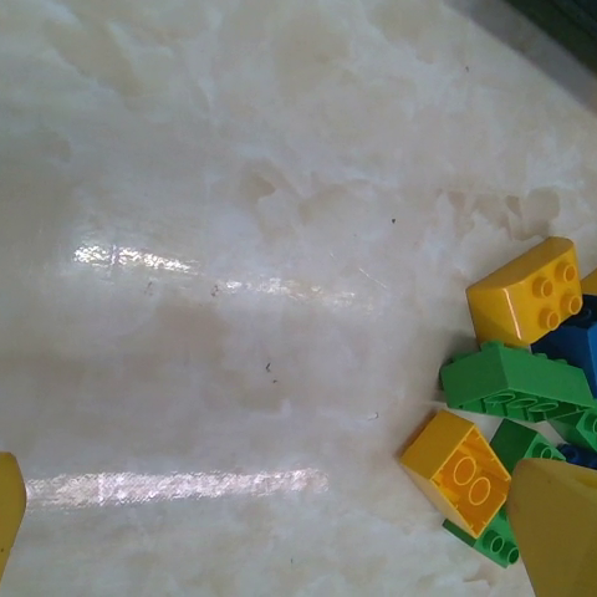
### Of the green lego near (500,379) and the blue brick near (595,338), how many sit further right in the photo than the blue brick near (595,338): none or one?
none

### In a sideways sweep starting at the far right edge of the camera view, does the gripper line up with the yellow brick near (531,295) before or after its current spot?
before

### Suppose the yellow brick near (531,295) stays put and the gripper edges right from the camera's view. Does the gap between them shrink?
yes

### After a horizontal mirror of the image, is the green lego near (500,379) found to the left or right of the blue brick near (595,338)?
right

